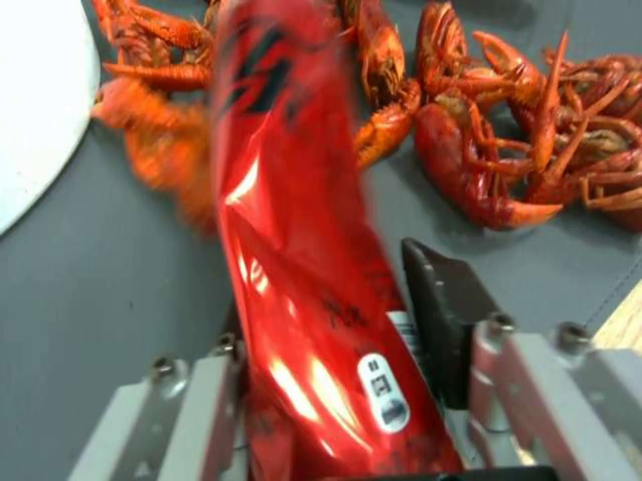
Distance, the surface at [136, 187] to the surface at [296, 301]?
Approximately 4.7in.
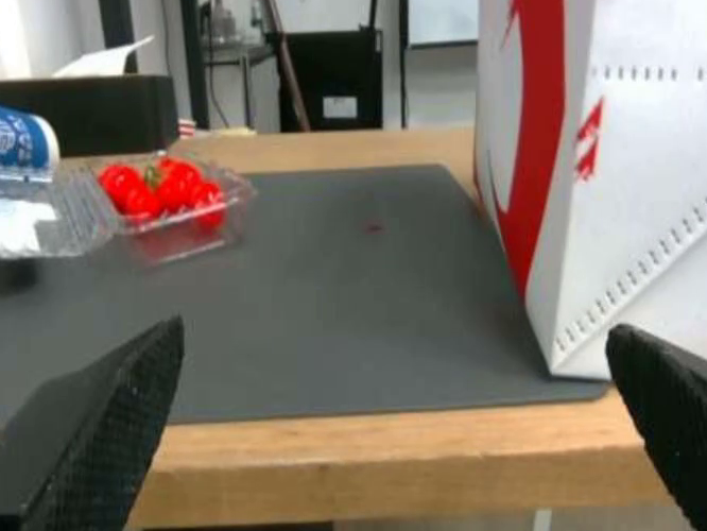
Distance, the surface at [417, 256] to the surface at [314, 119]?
Approximately 100.9in.
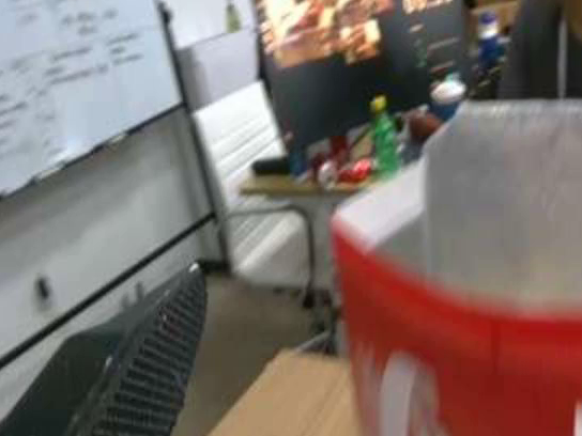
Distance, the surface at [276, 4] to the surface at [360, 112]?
Approximately 11.9in.
